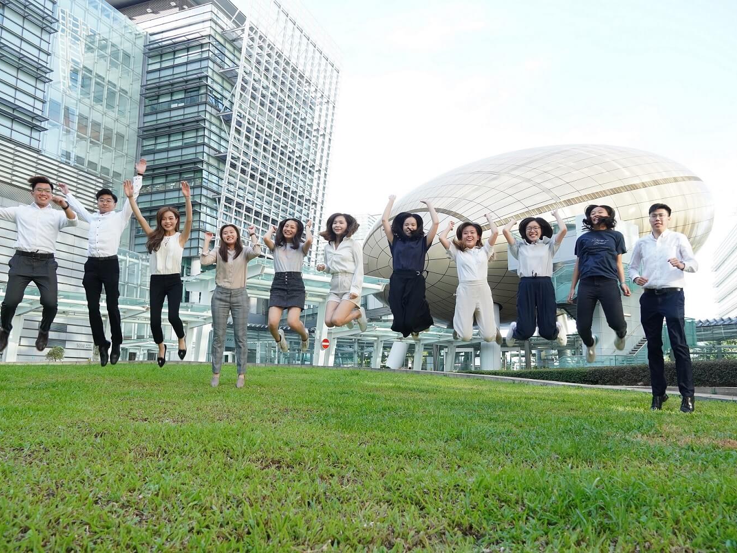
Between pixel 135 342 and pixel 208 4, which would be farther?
pixel 208 4

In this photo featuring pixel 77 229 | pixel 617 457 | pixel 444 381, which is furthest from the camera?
pixel 77 229

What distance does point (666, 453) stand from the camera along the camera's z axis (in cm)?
436

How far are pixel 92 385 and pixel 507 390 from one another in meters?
7.32

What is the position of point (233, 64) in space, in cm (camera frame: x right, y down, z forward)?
(-1436, -2253, 5981)

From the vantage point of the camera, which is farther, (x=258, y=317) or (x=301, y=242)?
(x=258, y=317)

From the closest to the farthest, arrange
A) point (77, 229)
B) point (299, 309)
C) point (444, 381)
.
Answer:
1. point (299, 309)
2. point (444, 381)
3. point (77, 229)

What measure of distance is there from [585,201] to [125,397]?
101 ft

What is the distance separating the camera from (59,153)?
40476 millimetres

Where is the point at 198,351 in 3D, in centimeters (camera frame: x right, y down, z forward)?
(-1022, 450, 3385)

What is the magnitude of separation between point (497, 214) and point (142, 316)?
21254 millimetres

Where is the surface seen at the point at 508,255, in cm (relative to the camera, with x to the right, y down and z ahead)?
(820, -124, 3286)

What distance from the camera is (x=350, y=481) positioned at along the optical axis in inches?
141

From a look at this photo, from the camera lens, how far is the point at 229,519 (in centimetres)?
287

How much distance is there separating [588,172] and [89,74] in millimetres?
38922

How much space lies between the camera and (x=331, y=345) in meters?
36.5

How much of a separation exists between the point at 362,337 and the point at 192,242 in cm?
1963

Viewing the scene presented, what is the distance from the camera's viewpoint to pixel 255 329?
59.8m

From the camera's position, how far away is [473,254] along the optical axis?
9.73m

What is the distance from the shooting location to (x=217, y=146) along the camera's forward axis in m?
56.6

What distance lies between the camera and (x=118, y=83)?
4917cm

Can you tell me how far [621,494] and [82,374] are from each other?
1113 cm
